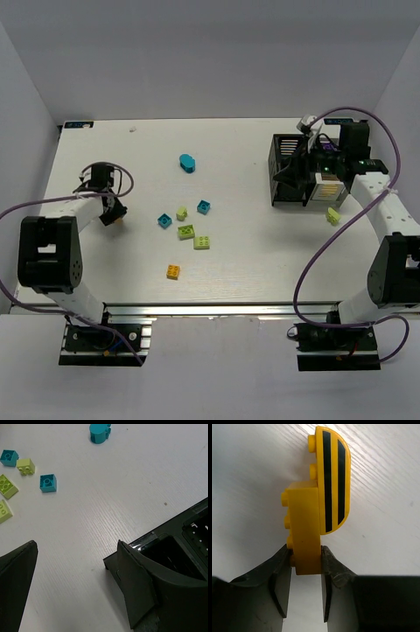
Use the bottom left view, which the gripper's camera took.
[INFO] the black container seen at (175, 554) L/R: right
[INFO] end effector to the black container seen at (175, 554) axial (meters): 0.033
